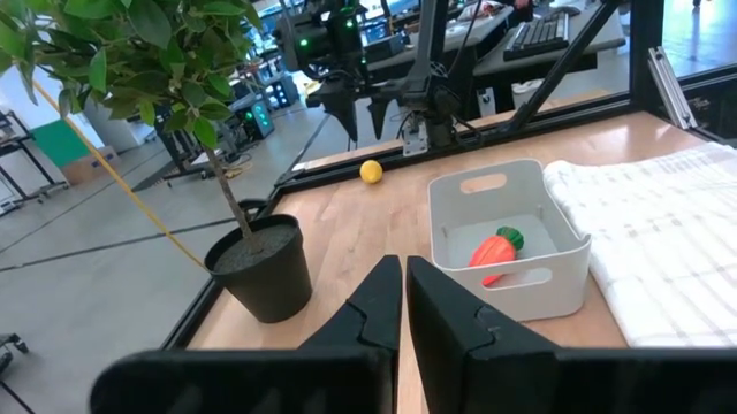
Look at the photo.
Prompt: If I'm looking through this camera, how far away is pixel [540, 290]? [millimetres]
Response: ~330 millimetres

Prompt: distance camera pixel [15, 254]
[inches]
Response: ~151.5 inches

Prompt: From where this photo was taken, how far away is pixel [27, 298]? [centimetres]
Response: ~283.2 centimetres

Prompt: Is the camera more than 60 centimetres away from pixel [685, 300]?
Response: No

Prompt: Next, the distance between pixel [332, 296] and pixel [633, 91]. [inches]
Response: ~25.1 inches

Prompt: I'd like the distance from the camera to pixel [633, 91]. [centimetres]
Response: ~66.0 centimetres

